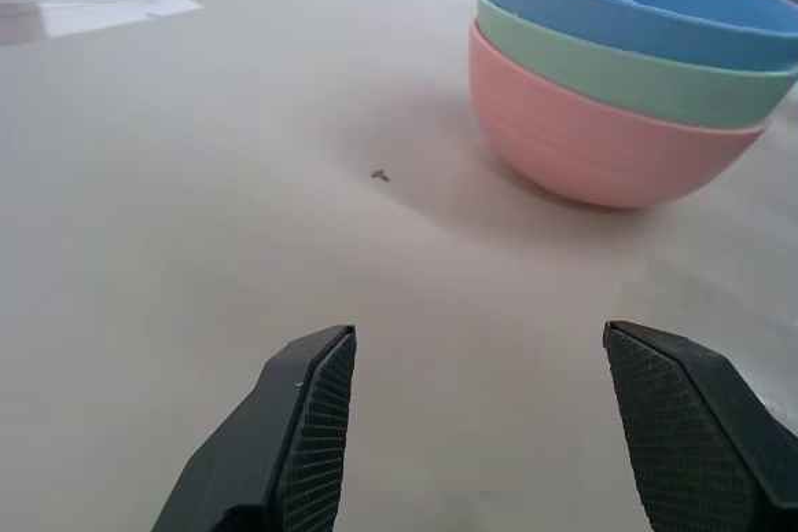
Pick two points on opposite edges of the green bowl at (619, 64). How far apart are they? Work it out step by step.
Actual span ≈ 11.7 cm
Edge pixels: (481, 32), (779, 101)
Span in the image = √((779 − 481)² + (101 − 32)²) = 306 px
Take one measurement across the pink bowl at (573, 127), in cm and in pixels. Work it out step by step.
Actual span ≈ 10.6 cm
Edge pixels: (473, 95), (716, 174)
Span in the image = √((716 − 473)² + (174 − 95)²) = 256 px
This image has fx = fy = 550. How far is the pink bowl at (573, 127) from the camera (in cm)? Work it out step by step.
Depth = focal length × actual span / span in the image = 550 × 10.6 / 256 = 22.8 cm
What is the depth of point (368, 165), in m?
0.252
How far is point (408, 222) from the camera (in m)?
0.227
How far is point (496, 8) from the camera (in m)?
0.206
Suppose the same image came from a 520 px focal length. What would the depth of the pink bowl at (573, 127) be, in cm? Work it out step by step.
Depth = focal length × actual span / span in the image = 520 × 10.6 / 256 = 21.5 cm
